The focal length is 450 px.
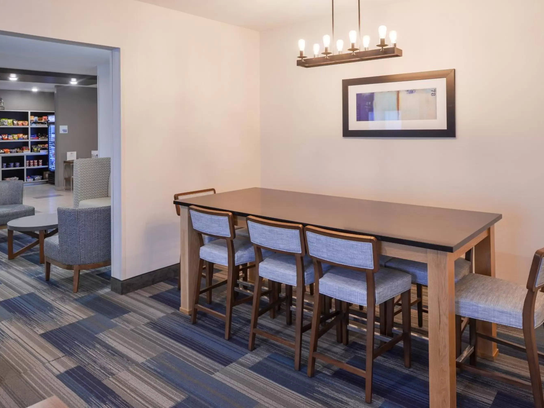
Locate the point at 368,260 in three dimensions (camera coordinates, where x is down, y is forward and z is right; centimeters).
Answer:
(29, 228, 49)

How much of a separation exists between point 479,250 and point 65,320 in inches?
118

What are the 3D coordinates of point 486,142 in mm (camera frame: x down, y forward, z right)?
(-498, 3640, 1735)

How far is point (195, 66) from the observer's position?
4.43 m

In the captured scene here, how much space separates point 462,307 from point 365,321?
1.03m

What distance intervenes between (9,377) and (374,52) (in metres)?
2.96

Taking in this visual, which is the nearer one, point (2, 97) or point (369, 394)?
point (369, 394)

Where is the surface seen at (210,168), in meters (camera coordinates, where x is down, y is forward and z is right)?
(-0.38, 4.74, -0.65)

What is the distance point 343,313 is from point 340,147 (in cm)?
204

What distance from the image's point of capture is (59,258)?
161 inches

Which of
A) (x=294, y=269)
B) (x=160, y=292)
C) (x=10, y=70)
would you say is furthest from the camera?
(x=10, y=70)

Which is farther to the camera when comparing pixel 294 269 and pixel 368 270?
pixel 294 269

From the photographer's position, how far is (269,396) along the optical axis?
2.45m

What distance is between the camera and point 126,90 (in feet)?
12.6

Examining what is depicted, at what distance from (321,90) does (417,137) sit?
115cm

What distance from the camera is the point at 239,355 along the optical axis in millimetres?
2900

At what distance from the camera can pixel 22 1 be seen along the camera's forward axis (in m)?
3.18

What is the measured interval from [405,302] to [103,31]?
122 inches

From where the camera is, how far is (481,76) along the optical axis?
3.61 m

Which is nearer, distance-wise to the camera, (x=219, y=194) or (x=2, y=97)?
(x=219, y=194)

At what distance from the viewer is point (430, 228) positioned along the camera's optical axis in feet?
8.12

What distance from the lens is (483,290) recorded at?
239cm

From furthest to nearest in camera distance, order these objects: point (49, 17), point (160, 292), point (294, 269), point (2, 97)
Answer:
point (2, 97) → point (160, 292) → point (49, 17) → point (294, 269)
